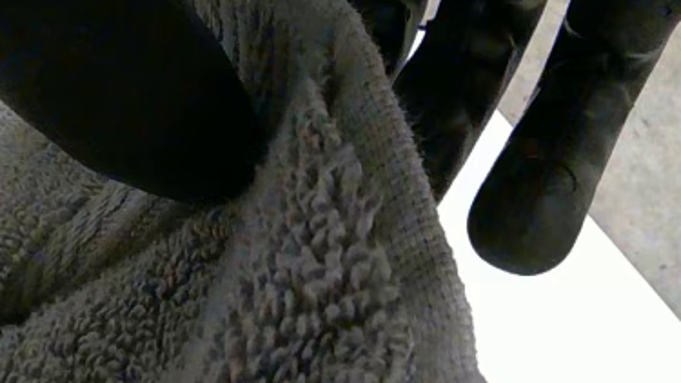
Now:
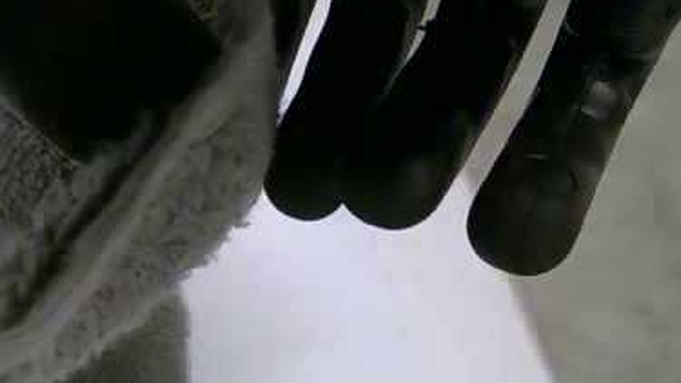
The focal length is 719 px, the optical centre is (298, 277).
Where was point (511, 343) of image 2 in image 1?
[632, 298]
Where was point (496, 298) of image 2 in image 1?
[599, 254]
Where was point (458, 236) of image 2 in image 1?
hidden
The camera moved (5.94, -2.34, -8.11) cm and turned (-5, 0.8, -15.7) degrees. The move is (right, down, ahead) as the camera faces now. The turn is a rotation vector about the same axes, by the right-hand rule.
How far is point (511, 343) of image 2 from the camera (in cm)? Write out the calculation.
Match in image 1: (632, 298)
Lens distortion: small
With the camera's turn undone = (632, 298) rotated by (5, -0.8, 15.7) degrees = (609, 323)
Disparity in x = 609 - 511 = 98 px
Pixels from centre = 609 - 298 = 311 px
Depth = (focal length * move right - pixels from centre * move ahead) / disparity = (719 * 5.94 - 311 * (-8.11)) / 98 = (4270.86 - (-2522.21)) / 98 = 6793.07 / 98 = 69.3 cm
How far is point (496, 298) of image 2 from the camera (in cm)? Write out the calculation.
Match in image 1: (599, 254)
Lens distortion: small
With the camera's turn undone = (599, 254) rotated by (5, -0.8, 15.7) degrees = (591, 273)
Disparity in x = 591 - 496 = 95 px
Pixels from centre = 591 - 298 = 293 px
Depth = (focal length * move right - pixels from centre * move ahead) / disparity = (719 * 5.94 - 293 * (-8.11)) / 95 = (4270.86 - (-2376.23)) / 95 = 6647.09 / 95 = 70.0 cm
